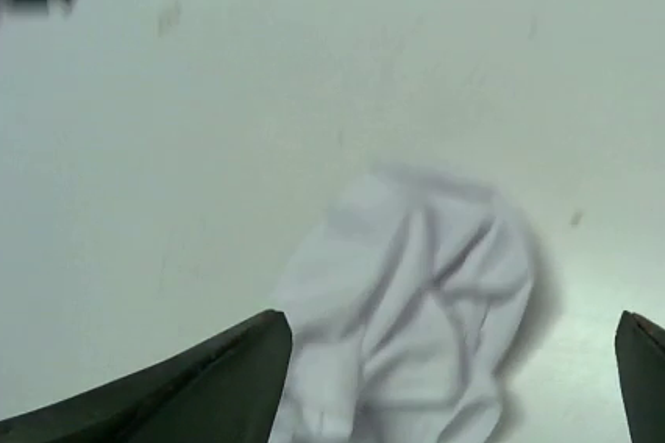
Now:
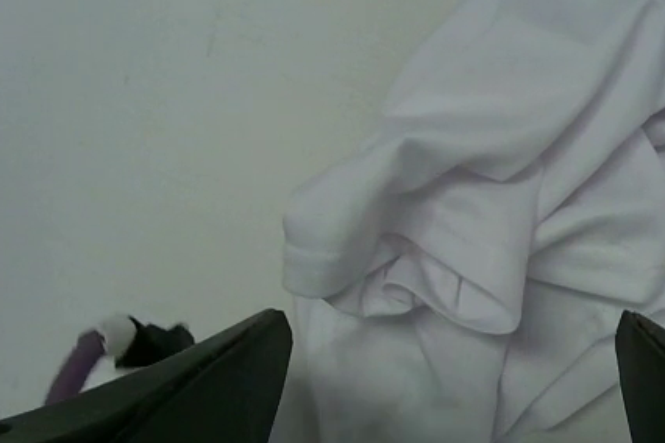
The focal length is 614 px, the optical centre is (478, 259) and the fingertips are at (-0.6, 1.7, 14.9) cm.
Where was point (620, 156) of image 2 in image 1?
[414, 309]
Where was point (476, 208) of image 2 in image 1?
[322, 359]
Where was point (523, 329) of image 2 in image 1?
out of view
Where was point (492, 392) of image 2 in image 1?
out of view
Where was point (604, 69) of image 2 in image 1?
[388, 256]
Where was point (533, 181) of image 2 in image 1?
[358, 335]
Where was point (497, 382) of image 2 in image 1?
out of view
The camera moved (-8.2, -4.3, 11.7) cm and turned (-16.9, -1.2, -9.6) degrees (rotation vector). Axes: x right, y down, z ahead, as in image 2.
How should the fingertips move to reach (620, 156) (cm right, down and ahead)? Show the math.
In image 1: (414, 309)
Lens distortion: small
With the camera's turn undone = (414, 309) rotated by (16.9, 1.2, 9.6) degrees = (434, 116)
Disparity in x = 434 − 620 = -186 px
Pixels from centre = 434 − 478 = -44 px
Depth = (focal length × move right − pixels from centre × move ahead) / disparity = (614 × (-8.2) − (-44) × 11.7) / (-186) = (-5034.8 − (-514.8)) / (-186) = -4520 / (-186) = 24.3 cm
Right of the camera = (x − centre x) × depth / focal length = (620 − 478) × 24.3 / 614 = 5.6 cm
Down from the camera = (y − centre y) × depth / focal length = (156 − 259) × 24.3 / 614 = -4.1 cm
Offset = (right, down, depth) − fingertips = (5.6, -4.1, 24.3) − (-0.6, 1.7, 14.9) = (6.2, -5.8, 9.4) cm
Between the fingers? no
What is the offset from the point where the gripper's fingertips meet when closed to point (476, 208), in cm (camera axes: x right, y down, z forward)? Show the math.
In image 1: (322, 359)
Lens distortion: small
With the camera's turn undone = (322, 359) rotated by (16.9, 1.2, 9.6) degrees = (336, 151)
Disparity in x = 336 − 476 = -140 px
Pixels from centre = 336 − 478 = -142 px
Depth = (focal length × move right − pixels from centre × move ahead) / disparity = (614 × (-8.2) − (-142) × 11.7) / (-140) = (-5034.8 − (-1661.4)) / (-140) = -3373.4 / (-140) = 24.1 cm
Right of the camera = (x − centre x) × depth / focal length = (476 − 478) × 24.1 / 614 = -0.1 cm
Down from the camera = (y − centre y) × depth / focal length = (208 − 259) × 24.1 / 614 = -2.0 cm
Offset = (right, down, depth) − fingertips = (-0.1, -2.0, 24.1) − (-0.6, 1.7, 14.9) = (0.5, -3.7, 9.2) cm
Between the fingers? no
